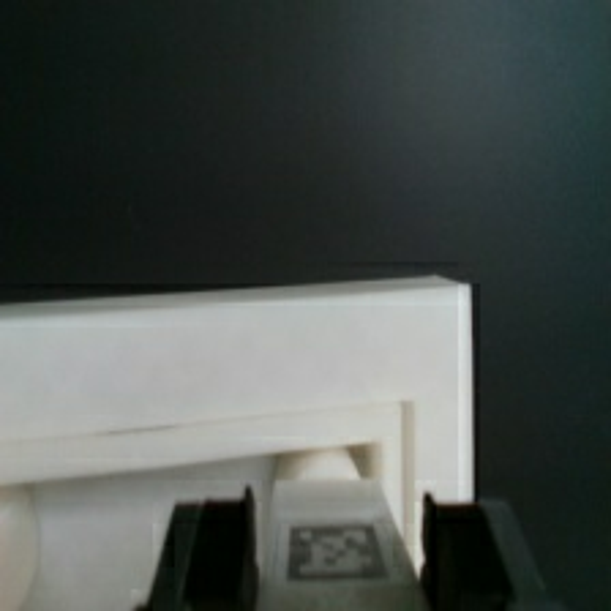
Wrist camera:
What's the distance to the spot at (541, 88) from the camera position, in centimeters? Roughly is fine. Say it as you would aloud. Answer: Seventeen centimetres
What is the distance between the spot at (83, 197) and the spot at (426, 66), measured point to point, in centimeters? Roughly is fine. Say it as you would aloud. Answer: Twelve centimetres
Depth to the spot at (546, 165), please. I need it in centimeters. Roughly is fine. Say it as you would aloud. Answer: Seventeen centimetres
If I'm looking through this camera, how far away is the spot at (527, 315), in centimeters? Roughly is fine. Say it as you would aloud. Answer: Seventeen centimetres
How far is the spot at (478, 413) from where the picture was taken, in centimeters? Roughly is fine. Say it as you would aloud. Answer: Seventeen centimetres
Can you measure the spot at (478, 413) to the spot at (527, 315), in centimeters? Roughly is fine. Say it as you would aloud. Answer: Three centimetres
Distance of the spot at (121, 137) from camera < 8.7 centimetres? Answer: Nope
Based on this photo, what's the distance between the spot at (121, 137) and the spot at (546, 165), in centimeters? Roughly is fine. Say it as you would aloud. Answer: Sixteen centimetres
